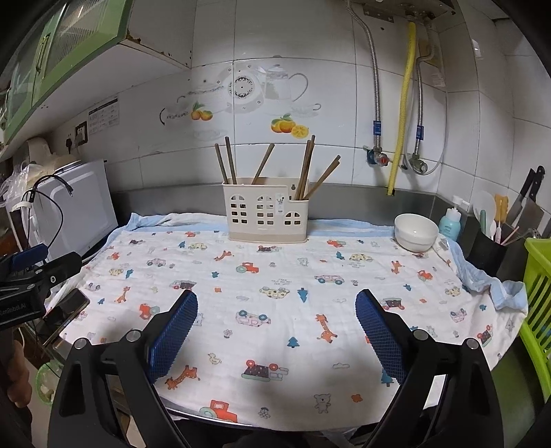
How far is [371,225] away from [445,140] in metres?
0.40

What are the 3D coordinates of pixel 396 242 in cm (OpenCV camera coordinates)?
(32.7, 2.1, 50.4)

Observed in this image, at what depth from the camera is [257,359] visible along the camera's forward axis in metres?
0.25

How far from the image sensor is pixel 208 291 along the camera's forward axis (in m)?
0.36

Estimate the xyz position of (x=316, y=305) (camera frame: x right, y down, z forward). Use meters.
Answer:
(0.068, 0.116, 0.331)

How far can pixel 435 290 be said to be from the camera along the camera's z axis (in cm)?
33.1

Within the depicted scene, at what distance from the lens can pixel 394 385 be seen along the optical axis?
0.617 ft

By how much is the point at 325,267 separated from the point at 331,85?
1.524 ft

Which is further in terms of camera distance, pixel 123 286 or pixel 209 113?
pixel 209 113

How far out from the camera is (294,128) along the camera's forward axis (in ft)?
1.68

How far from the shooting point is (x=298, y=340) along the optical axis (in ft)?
0.89

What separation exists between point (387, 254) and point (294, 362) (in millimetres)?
340

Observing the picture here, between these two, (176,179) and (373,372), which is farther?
(176,179)

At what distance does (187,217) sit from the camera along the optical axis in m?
0.58

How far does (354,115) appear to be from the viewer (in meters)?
0.48

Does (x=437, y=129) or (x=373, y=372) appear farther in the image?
(x=437, y=129)

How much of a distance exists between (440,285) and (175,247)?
62.1cm

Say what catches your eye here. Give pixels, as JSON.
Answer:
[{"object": "white bowl", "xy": [416, 232]}, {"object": "green basket", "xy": [537, 310]}]
